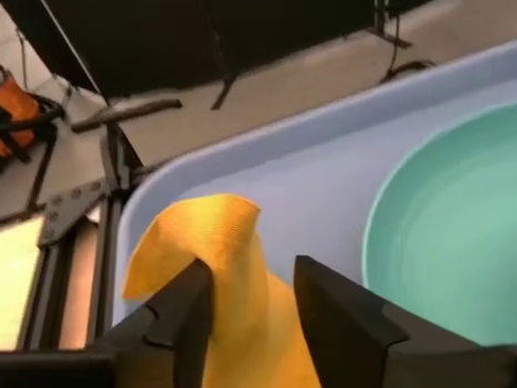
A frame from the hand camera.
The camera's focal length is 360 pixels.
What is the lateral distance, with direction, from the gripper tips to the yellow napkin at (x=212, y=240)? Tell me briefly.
0.4 inches left, approximately.
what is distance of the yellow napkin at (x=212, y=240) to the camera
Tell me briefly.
The yellow napkin at (x=212, y=240) sits about 4.0 inches away.
